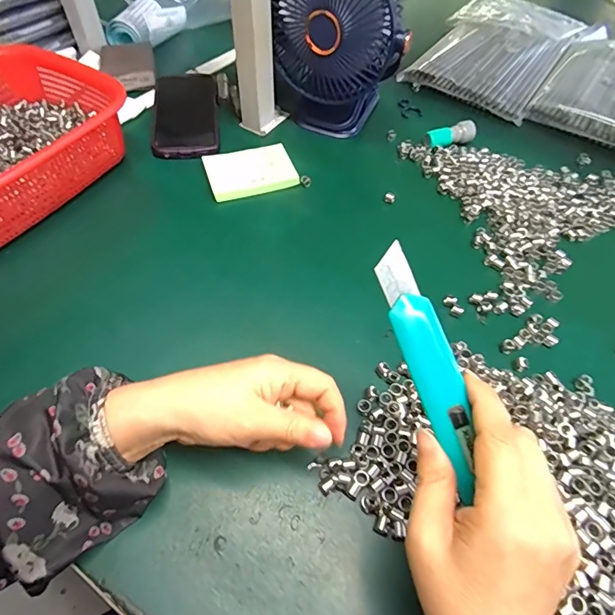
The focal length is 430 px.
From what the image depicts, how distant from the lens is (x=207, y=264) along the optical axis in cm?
46.1

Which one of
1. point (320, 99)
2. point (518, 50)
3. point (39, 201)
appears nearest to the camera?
point (39, 201)

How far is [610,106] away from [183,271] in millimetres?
614

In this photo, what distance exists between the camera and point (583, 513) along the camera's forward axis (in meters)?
0.286

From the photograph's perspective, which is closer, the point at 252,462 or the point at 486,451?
the point at 486,451

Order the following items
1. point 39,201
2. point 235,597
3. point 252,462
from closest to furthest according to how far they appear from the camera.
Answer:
point 235,597, point 252,462, point 39,201

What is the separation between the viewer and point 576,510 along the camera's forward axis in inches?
11.31

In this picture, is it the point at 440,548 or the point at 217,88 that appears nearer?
the point at 440,548

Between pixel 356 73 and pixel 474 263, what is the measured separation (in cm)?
25.9

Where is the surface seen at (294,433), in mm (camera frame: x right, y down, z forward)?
(-8, 77, 259)

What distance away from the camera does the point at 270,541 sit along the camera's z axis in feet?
0.901

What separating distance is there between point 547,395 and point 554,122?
1.436 feet

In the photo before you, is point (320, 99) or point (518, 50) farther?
point (518, 50)

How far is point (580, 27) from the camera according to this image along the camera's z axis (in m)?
0.717

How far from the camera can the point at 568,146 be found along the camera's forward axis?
1.812 feet

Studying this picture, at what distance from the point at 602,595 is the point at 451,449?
0.502 ft

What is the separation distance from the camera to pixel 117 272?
0.441 metres

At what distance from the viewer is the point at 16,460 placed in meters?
0.234

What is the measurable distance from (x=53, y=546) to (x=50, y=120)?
1.458ft

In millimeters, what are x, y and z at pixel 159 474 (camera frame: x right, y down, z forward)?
(-98, 111, 282)

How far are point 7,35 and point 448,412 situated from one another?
27.41 inches

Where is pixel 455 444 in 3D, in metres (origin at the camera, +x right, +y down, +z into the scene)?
(0.075, 0.070, 0.217)

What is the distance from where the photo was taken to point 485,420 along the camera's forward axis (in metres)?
0.203
